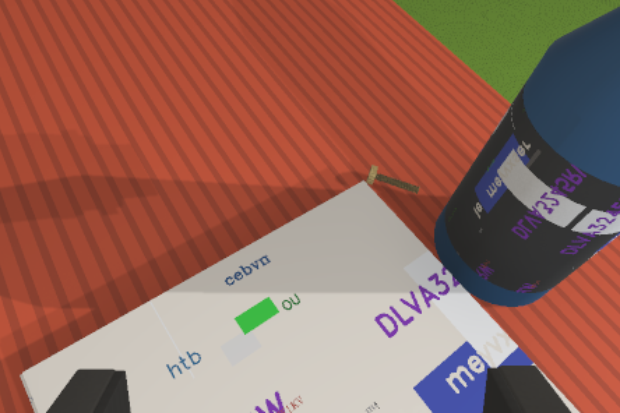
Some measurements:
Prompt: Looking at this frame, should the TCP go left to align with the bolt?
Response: no

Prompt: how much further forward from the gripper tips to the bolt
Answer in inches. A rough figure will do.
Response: 6 inches

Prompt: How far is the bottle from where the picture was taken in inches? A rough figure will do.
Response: 6 inches

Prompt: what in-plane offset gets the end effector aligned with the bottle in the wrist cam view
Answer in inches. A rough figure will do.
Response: 3 inches right, 2 inches up

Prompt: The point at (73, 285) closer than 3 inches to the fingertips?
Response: no

